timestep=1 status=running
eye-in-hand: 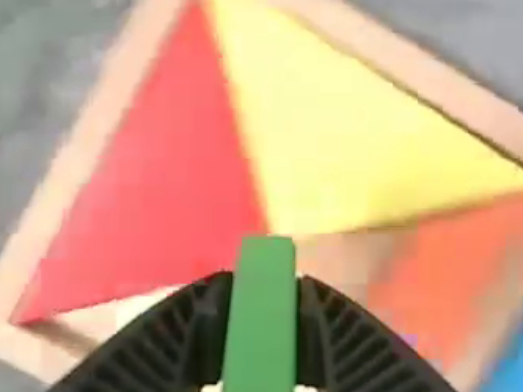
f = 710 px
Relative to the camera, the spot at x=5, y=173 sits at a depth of 19 cm.
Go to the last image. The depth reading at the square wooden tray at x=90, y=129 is 18 cm.
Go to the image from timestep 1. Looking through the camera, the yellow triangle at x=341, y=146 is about 18 cm away.
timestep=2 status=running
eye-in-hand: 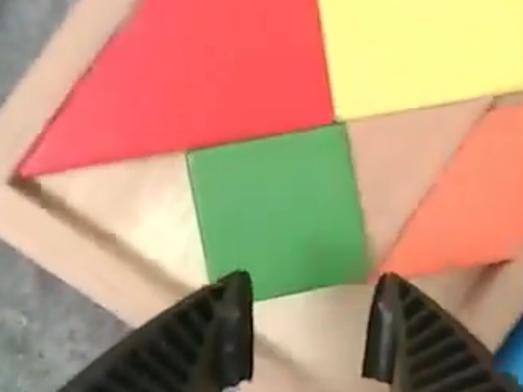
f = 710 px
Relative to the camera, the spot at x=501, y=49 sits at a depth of 17 cm.
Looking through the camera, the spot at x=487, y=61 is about 17 cm away.
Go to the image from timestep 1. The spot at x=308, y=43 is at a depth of 18 cm.
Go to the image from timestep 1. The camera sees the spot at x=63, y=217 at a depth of 18 cm.
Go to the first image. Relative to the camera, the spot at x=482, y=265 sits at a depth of 19 cm.
